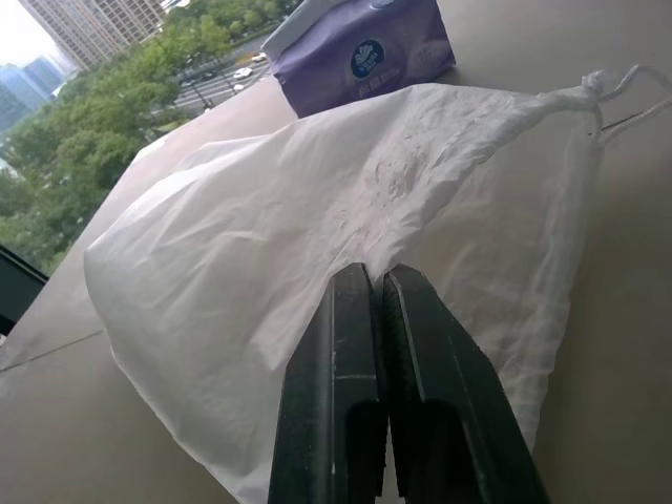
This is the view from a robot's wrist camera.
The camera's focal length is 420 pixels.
**Answer this for the image: the point at (186,186) closer to the camera than the drawstring bag @ (315,232)? Answer yes or no.**
No

**How far from the point at (653,383) is the drawstring bag @ (315,232), in meters? Roughly is fine.**
0.10 m

**I'd like the distance from the camera to the point at (653,383). I need it in meters. Roughly is fine.**
0.11 m

**How far do you reckon the point at (34,371) is from the point at (186,186), in meters? Roughly is fine.**
0.26 m

**Please report the distance between the lens and the point at (163,298). I need it in meters. Roughly is fine.**
0.16 m

**Tell me how far into the scene the point at (416,183) sits, measured from the camera. I need it in meters. Roughly is fine.**
0.12 m

**Pick the nearer of the point at (34,371) and the point at (213,308).**
The point at (213,308)

